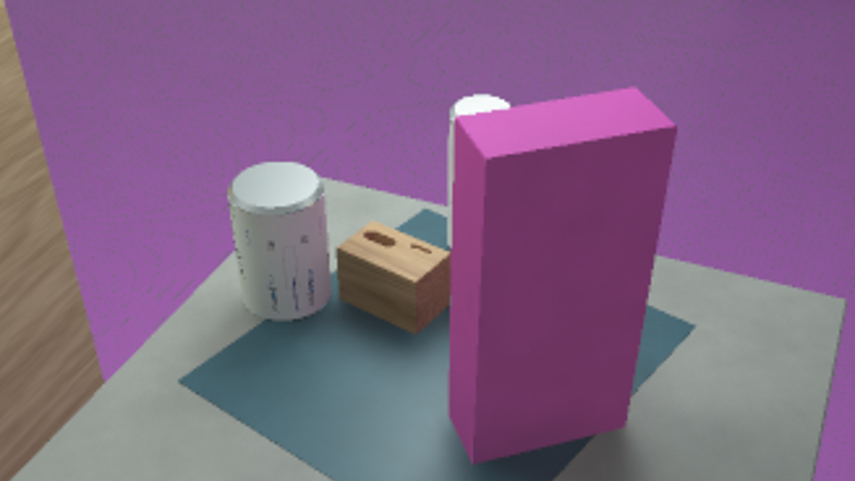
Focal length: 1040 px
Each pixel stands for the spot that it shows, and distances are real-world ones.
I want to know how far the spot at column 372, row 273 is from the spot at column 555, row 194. approx. 254 millimeters
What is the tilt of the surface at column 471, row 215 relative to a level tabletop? approx. 90 degrees
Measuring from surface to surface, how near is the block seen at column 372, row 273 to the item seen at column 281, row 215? approx. 7 millimeters
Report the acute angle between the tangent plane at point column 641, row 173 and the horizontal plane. approx. 90 degrees
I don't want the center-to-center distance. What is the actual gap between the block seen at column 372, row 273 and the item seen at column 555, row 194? approx. 94 millimeters
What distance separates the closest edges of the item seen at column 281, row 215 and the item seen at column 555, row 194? approx. 155 millimeters
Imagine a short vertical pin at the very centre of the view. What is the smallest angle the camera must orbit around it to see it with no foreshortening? approx. 35 degrees
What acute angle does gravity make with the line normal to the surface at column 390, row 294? approx. 90 degrees
